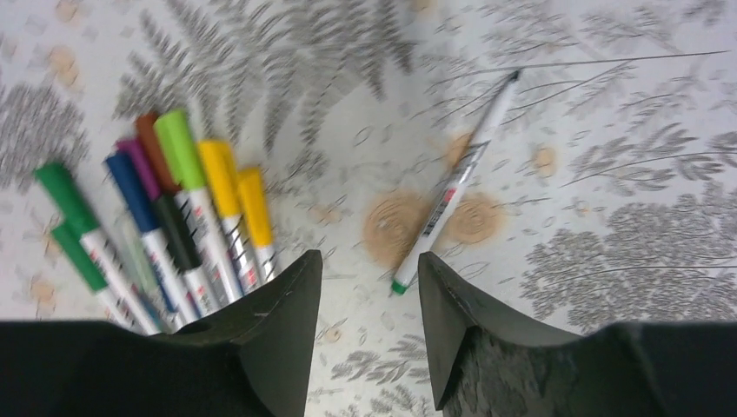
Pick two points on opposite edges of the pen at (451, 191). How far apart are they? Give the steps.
Physical size ≈ 13.7 cm
Opposite edges: (396, 293), (518, 70)
Size in pixels = √((518 − 396)² + (293 − 70)²) = 254 px
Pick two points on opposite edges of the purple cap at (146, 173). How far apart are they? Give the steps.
Physical size ≈ 3.2 cm
Opposite edges: (125, 140), (160, 195)
Size in pixels = √((160 − 125)² + (195 − 140)²) = 65 px
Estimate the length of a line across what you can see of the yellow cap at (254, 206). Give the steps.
Physical size ≈ 4.2 cm
Opposite edges: (247, 168), (262, 246)
Size in pixels = √((262 − 247)² + (246 − 168)²) = 79 px
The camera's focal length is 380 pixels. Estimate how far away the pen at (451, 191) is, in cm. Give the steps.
Distance from the camera = focal length × physical size / size in pixels = 380 × 13.7 / 254 = 20.5 cm
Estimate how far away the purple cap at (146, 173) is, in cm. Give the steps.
Distance from the camera = focal length × physical size / size in pixels = 380 × 3.2 / 65 = 18.7 cm
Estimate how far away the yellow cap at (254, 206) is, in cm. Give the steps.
Distance from the camera = focal length × physical size / size in pixels = 380 × 4.2 / 79 = 20.2 cm
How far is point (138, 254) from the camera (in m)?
0.21
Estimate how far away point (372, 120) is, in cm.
19.8
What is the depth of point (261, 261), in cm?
21.5
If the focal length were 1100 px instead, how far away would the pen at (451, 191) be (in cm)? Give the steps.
Distance from the camera = focal length × physical size / size in pixels = 1100 × 13.7 / 254 = 59.3 cm
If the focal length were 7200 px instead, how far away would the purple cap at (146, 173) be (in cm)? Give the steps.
Distance from the camera = focal length × physical size / size in pixels = 7200 × 3.2 / 65 = 354.5 cm
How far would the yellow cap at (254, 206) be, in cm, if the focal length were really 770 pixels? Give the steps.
Distance from the camera = focal length × physical size / size in pixels = 770 × 4.2 / 79 = 40.9 cm
